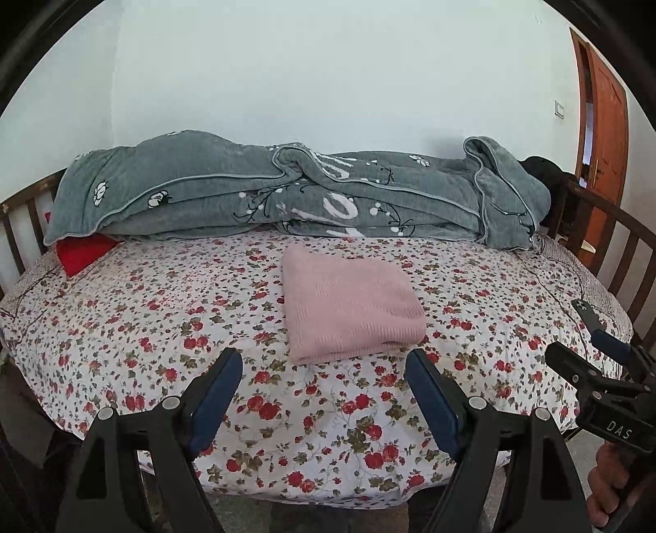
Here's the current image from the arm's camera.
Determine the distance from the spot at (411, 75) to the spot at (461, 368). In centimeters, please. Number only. 102.4
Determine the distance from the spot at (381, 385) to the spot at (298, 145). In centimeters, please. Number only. 67.6
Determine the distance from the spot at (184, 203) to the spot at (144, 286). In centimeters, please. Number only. 25.5
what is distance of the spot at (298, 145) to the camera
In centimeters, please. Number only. 67.0
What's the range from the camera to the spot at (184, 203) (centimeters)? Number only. 58.4
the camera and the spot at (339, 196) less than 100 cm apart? Yes
